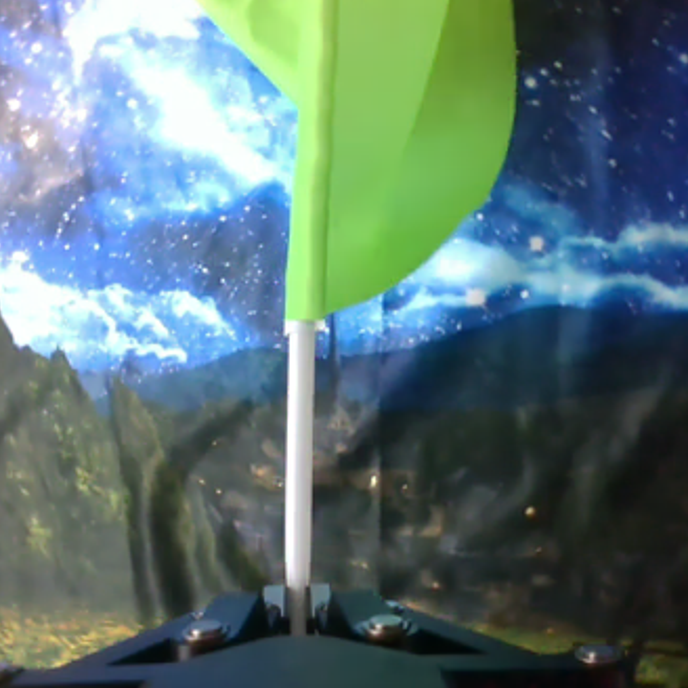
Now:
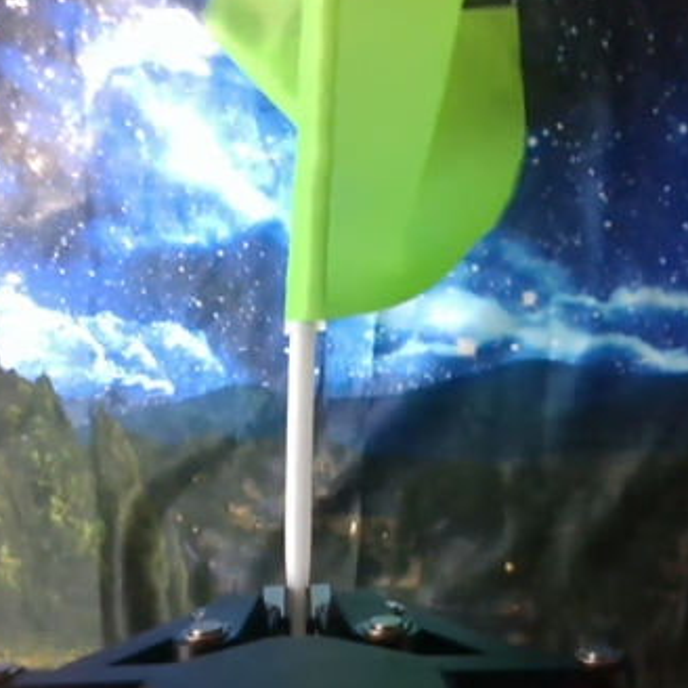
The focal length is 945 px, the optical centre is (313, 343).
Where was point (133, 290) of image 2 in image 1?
[139, 261]
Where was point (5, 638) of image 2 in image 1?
[42, 605]
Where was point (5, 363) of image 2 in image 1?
[19, 341]
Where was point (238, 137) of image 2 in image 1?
[230, 99]
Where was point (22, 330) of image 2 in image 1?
[32, 307]
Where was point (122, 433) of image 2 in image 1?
[140, 402]
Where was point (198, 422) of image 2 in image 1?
[213, 387]
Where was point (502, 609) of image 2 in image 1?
[525, 552]
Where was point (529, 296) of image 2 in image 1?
[536, 241]
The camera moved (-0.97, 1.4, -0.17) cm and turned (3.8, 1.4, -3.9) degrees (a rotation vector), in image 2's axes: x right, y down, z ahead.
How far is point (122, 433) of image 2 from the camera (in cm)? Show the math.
Same point in image 1: (140, 402)
Lens distortion: small
Without the rotation = (140, 402) rotated by (-3.8, -1.4, 3.9) degrees = (109, 453)
Shift in y = 453 - 433 = 20 px
Pixels from centre = 453 - 343 = 110 px
Depth = (focal length * move down - pixels from centre * move ahead) / shift = (945 * 1.4 - 110 * (-0.17)) / 20 = (1323 - (-18.7)) / 20 = 1341.7 / 20 = 67.1 cm
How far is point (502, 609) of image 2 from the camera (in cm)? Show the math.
Same point in image 1: (525, 552)
Lens distortion: small
Without the rotation = (525, 552) rotated by (-3.8, -1.4, 3.9) degrees = (487, 631)
Shift in y = 631 - 609 = 22 px
Pixels from centre = 631 - 343 = 288 px
Depth = (focal length * move down - pixels from centre * move ahead) / shift = (945 * 1.4 - 288 * (-0.17)) / 22 = (1323 - (-48.96)) / 22 = 1371.96 / 22 = 62.4 cm
